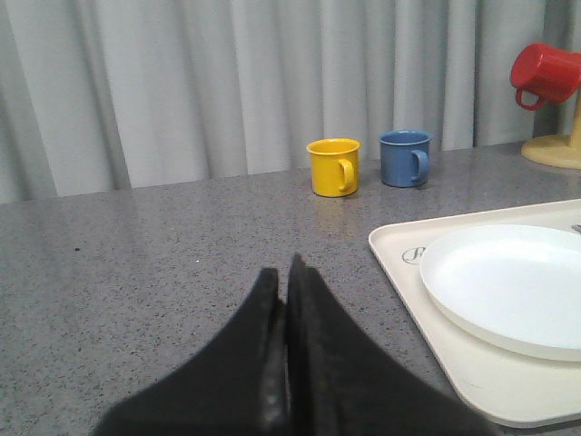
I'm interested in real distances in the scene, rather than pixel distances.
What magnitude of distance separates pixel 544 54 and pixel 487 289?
0.400 metres

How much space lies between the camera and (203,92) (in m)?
0.726

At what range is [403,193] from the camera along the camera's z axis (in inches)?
24.93

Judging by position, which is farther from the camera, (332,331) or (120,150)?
(120,150)

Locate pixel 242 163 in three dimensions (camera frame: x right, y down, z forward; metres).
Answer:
(-0.084, -0.059, 0.775)

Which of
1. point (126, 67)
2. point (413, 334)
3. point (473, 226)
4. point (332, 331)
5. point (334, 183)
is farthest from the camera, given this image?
point (126, 67)

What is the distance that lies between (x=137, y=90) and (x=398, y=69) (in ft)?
1.373

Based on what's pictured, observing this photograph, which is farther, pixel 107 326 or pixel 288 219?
pixel 288 219

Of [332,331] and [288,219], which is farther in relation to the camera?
[288,219]

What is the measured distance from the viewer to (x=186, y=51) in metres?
0.691

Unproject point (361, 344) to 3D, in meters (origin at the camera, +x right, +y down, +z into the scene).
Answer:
(0.012, 0.025, 0.077)

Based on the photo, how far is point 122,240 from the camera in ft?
1.880

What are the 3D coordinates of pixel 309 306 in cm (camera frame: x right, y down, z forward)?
(0.4, 2.2, 9.0)

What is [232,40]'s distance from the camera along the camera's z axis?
2.291 feet

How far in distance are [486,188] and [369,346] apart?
606 millimetres

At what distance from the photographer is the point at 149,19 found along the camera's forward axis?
0.663 meters

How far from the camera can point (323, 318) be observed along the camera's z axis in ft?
0.281

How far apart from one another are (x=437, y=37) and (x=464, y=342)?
21.66 inches

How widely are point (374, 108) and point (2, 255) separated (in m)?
0.592

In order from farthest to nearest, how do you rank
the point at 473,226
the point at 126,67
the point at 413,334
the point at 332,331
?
the point at 126,67 → the point at 473,226 → the point at 413,334 → the point at 332,331

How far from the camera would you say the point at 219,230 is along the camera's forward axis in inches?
22.56

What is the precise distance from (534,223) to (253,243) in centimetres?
32.1

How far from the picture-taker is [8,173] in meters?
0.728
